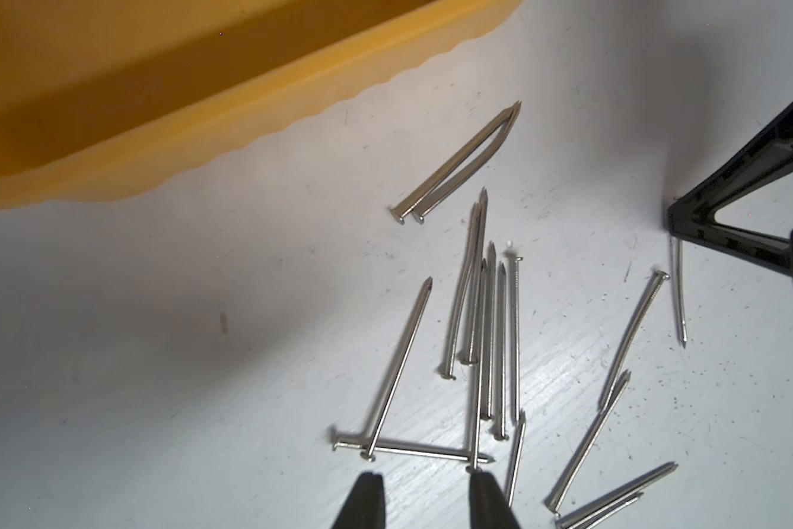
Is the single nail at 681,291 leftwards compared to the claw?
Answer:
no
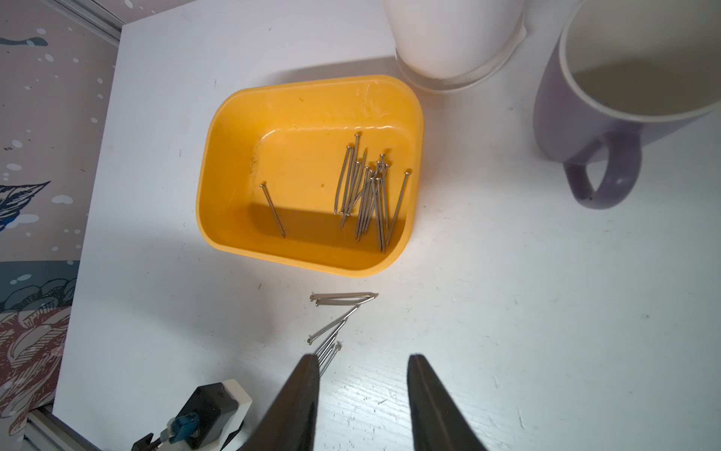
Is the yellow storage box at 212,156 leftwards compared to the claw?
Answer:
yes
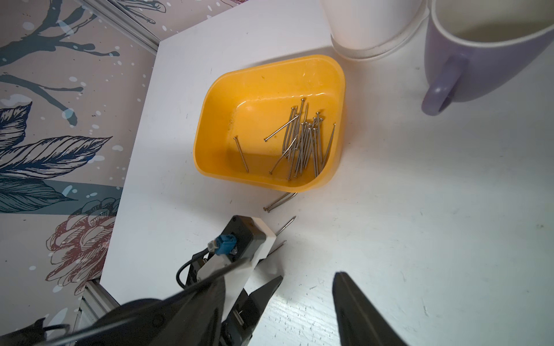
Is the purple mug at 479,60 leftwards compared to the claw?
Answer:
no
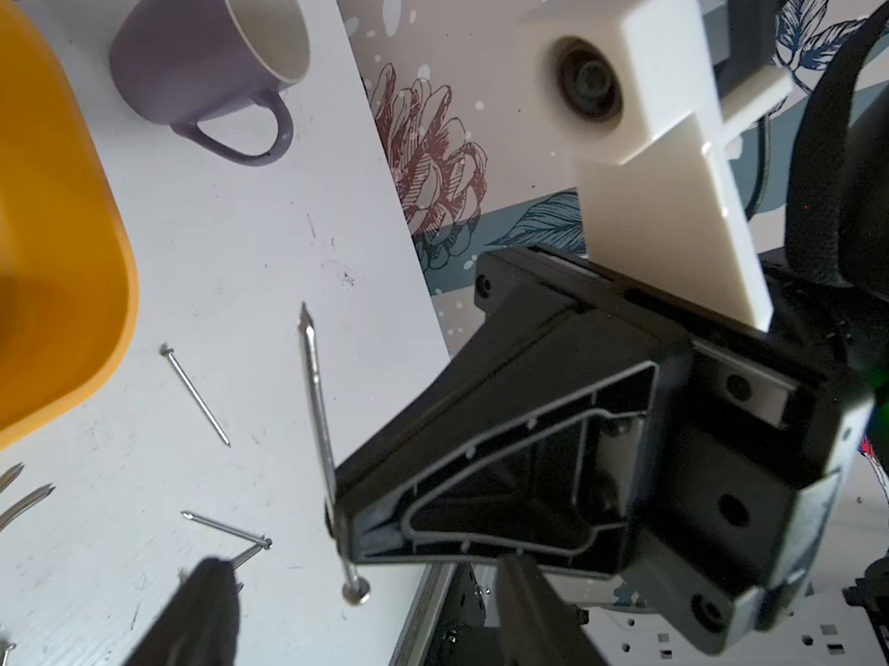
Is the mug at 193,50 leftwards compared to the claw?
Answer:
yes
